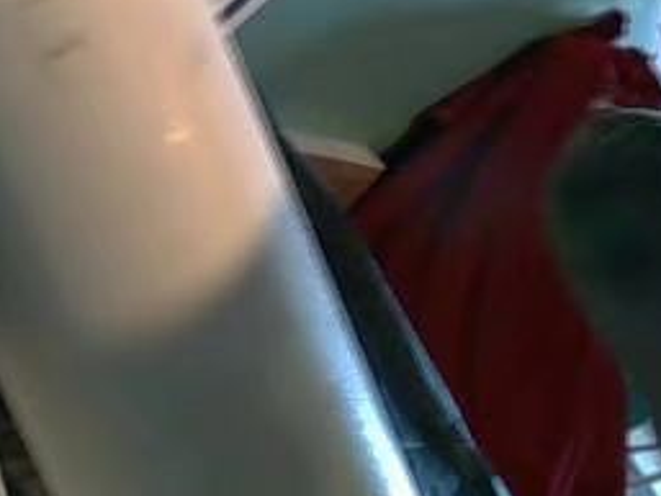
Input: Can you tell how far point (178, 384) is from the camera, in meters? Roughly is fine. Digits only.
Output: 0.08
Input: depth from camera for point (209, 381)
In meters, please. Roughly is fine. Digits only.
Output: 0.08
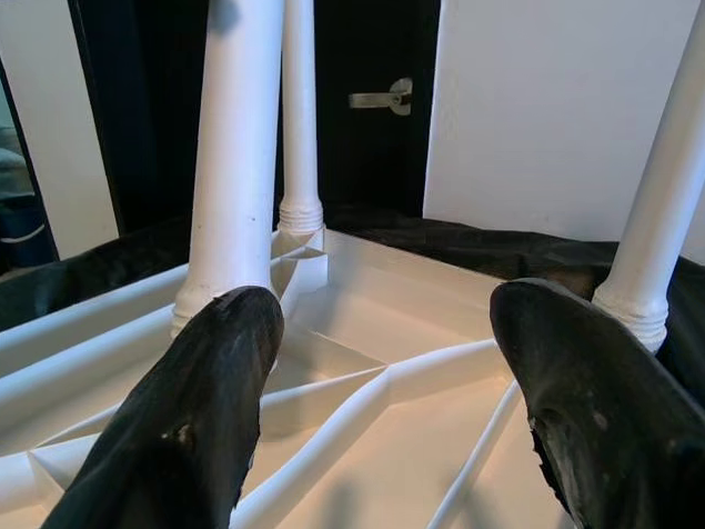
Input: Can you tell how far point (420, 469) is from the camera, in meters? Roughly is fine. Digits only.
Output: 0.24
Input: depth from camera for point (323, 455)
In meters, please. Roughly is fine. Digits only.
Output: 0.24
